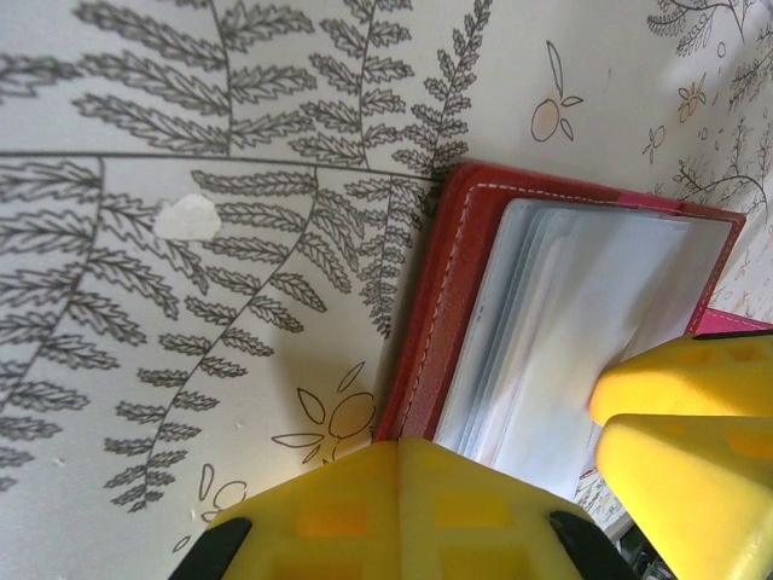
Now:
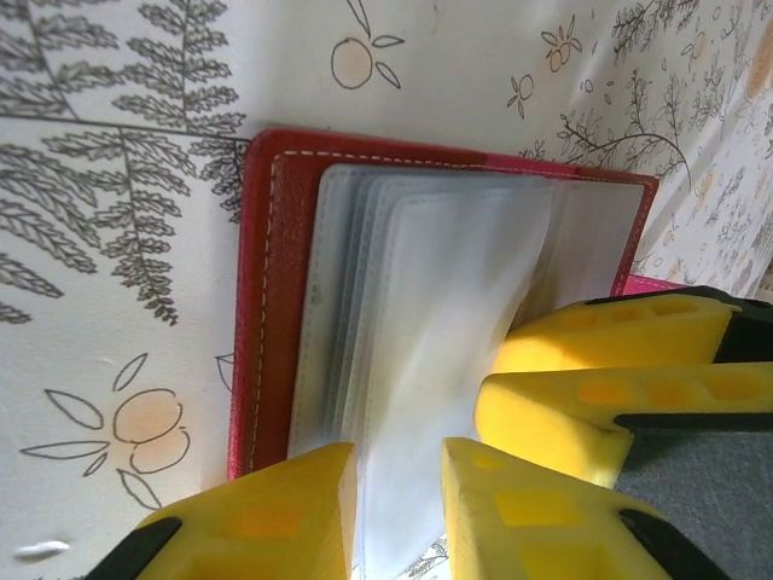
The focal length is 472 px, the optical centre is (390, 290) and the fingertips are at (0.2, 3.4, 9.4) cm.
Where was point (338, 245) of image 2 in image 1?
[506, 269]
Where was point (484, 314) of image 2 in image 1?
[591, 340]
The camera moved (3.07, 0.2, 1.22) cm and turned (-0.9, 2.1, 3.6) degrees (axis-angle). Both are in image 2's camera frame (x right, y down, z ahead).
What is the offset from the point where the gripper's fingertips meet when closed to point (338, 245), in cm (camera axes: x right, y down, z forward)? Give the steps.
Match in image 1: (506, 269)
Lens distortion: small
With the camera's turn undone = (506, 269) rotated by (0.9, -2.1, -3.6) degrees = (486, 255)
Shift in x = 486 - 338 = 148 px
Pixels from centre = 486 - 390 = 96 px
Depth = (focal length × move right - pixels from centre × move ahead) / shift = (472 × 3.07 - 96 × 1.22) / 148 = (1449.04 - 117.12) / 148 = 1331.92 / 148 = 9.0 cm
Right of the camera = (x - centre x) × depth / focal length = (338 - 390) × 9.0 / 472 = -1.0 cm
Down from the camera = (y - centre y) × depth / focal length = (245 - 290) × 9.0 / 472 = -0.9 cm
From the fingertips = (right, down, depth) - fingertips = (-1.0, -0.9, 9.0) - (0.2, 3.4, 9.4) = (-1.2, -4.3, -0.4) cm
Is that point where the fingertips would close? no
